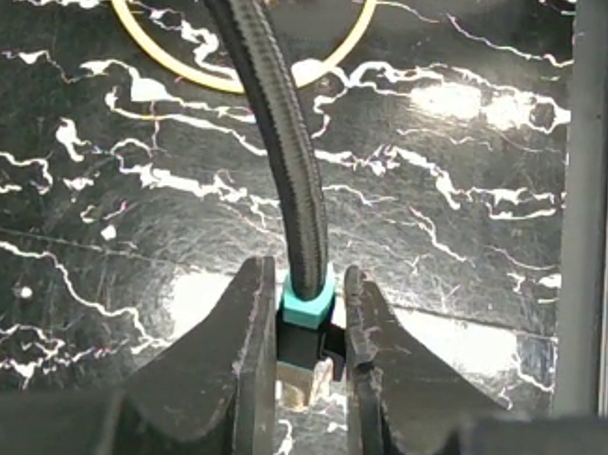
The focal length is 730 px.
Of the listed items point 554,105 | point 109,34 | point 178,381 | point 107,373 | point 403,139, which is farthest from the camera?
point 554,105

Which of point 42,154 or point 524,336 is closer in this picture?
point 42,154

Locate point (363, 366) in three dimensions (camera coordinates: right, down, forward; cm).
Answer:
(0.8, 1.9, 10.2)

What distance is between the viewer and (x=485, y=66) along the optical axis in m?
0.445

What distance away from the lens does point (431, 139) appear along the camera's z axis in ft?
1.401

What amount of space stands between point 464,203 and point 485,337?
0.255 ft

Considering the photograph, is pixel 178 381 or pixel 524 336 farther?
pixel 524 336

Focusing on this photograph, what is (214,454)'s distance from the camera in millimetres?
67

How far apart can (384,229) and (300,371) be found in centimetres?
28.1

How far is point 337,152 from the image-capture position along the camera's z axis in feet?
1.352

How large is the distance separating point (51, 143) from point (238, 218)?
0.104 meters

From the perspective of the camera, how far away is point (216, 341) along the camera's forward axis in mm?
103

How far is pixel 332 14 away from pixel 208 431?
38.9cm

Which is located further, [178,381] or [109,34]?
[109,34]

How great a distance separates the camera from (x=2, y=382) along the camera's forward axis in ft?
1.154

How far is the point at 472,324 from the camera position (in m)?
0.411

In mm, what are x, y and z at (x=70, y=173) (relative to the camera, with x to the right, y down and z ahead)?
(-120, -28, 377)

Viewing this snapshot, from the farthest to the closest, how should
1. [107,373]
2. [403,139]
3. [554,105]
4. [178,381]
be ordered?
[554,105], [403,139], [107,373], [178,381]

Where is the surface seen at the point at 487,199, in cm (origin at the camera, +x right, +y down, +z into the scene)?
(10.8, -1.7, 42.7)

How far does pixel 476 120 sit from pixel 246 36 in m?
0.364

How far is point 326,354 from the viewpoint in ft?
0.437

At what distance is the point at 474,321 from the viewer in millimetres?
411

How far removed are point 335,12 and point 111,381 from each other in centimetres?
24.1
